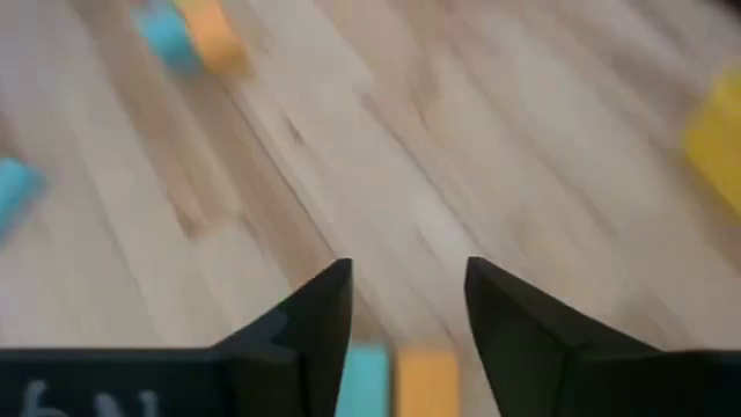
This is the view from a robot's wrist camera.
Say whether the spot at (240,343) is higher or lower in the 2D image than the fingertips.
lower
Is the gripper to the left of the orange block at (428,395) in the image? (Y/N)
Y
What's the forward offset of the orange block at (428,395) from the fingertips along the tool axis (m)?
0.059 m
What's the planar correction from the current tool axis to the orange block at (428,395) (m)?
0.018 m right, 0.109 m down
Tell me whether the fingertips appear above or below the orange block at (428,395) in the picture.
above
